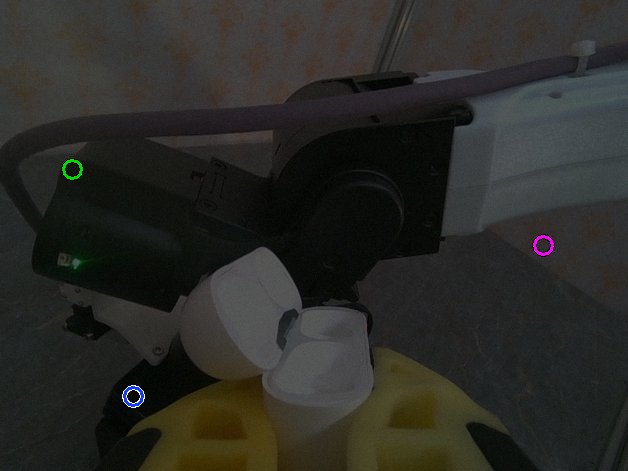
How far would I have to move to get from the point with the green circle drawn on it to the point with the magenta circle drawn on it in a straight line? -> About 32.1 inches
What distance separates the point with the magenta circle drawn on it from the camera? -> About 29.4 inches
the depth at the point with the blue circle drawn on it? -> About 8.2 inches
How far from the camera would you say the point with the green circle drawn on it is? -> About 5.5 inches
